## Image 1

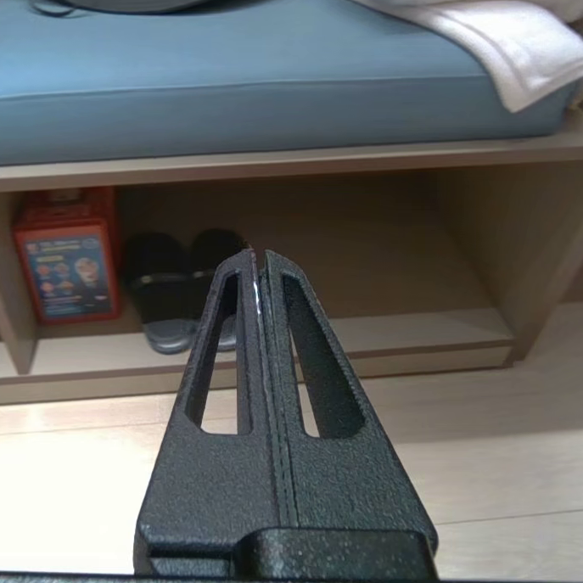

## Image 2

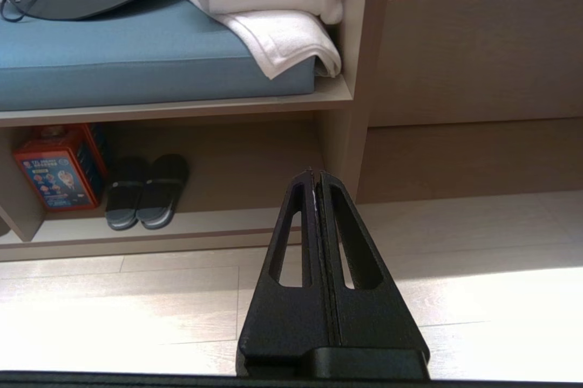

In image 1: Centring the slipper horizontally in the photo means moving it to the right.
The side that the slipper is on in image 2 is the left.
